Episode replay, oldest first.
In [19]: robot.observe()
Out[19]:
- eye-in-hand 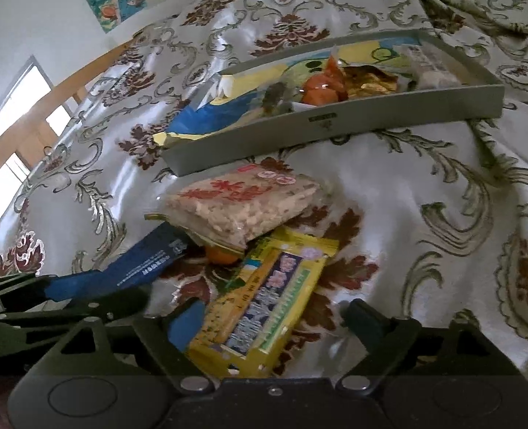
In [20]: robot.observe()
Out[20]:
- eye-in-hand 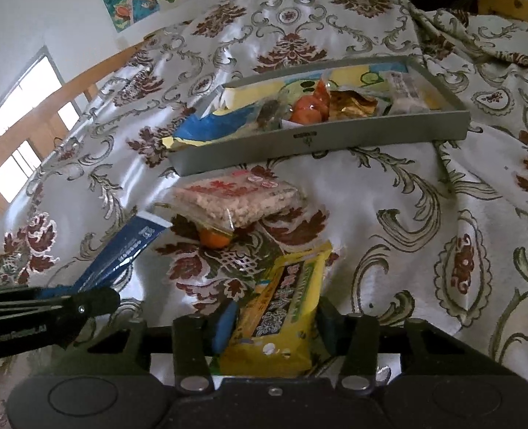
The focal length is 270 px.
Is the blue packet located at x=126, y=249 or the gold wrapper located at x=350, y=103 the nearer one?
blue packet

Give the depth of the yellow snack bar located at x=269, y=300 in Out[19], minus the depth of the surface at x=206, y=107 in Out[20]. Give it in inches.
-11.2

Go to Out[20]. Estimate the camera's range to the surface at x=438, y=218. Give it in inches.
7.7

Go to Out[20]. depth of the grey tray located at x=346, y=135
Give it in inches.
10.7

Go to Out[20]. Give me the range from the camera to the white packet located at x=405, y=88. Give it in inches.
11.1

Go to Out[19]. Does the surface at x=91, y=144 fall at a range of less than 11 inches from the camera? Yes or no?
no

